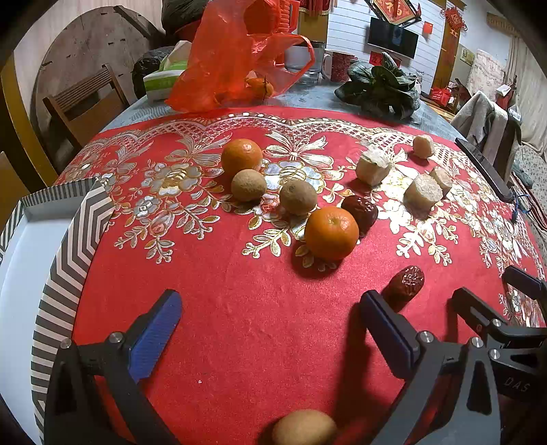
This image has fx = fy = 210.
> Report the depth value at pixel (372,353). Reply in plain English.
Around 92 mm.
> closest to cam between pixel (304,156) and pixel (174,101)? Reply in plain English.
Pretty sure it's pixel (304,156).
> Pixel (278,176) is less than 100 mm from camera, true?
No.
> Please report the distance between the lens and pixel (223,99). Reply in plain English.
269 mm from the camera.
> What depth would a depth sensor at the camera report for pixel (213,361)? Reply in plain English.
I'd estimate 91 mm.
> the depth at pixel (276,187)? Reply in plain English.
Estimated at 166 mm.
